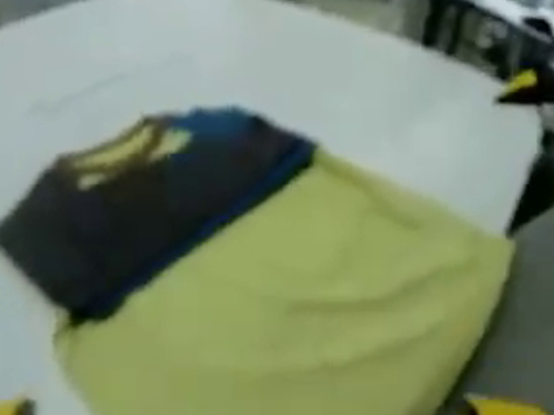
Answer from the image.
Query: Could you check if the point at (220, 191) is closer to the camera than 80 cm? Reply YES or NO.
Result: YES
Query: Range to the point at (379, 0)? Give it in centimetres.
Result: About 429.6 cm
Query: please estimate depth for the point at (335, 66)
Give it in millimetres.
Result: About 680 mm
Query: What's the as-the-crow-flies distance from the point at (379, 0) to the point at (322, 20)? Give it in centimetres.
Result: About 409.0 cm
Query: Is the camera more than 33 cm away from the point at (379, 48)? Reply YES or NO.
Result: YES
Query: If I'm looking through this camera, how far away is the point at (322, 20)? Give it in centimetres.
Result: About 90.6 cm
